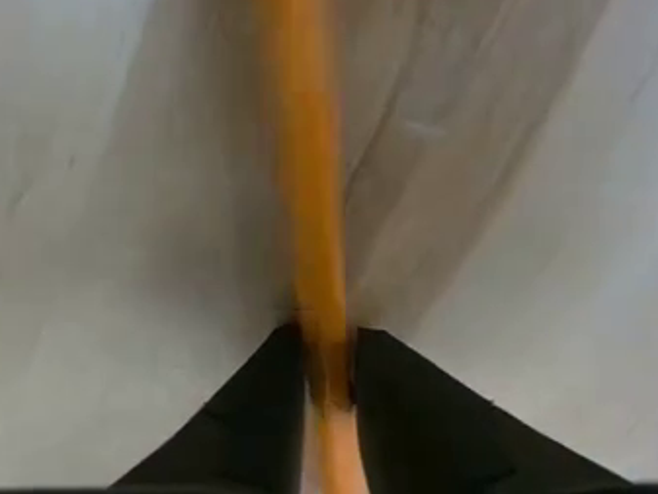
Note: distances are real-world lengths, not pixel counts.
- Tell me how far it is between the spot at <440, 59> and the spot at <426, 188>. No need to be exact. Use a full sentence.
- From the spot at <440, 59> to the spot at <426, 188> it is 19 millimetres.
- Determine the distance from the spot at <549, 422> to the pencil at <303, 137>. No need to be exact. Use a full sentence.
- The distance separating the spot at <549, 422> and the pencil at <303, 137> is roughly 70 millimetres.
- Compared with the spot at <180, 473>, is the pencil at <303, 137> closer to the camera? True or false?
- false
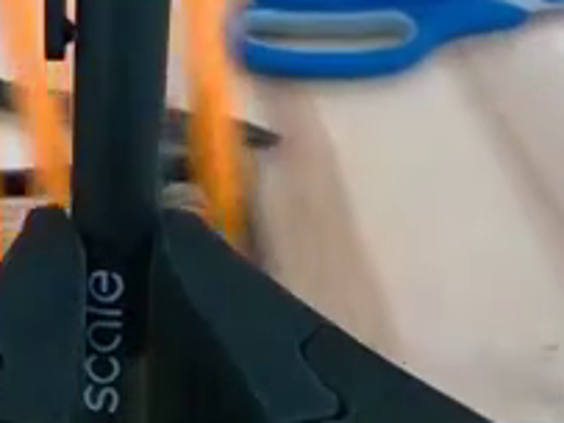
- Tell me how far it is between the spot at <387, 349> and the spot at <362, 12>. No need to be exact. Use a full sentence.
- From the spot at <387, 349> to the spot at <362, 12> it is 133 millimetres.
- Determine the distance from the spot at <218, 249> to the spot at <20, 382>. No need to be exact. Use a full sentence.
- The distance separating the spot at <218, 249> and the spot at <20, 382> is roughly 35 millimetres.
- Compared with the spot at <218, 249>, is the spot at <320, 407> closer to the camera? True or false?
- true
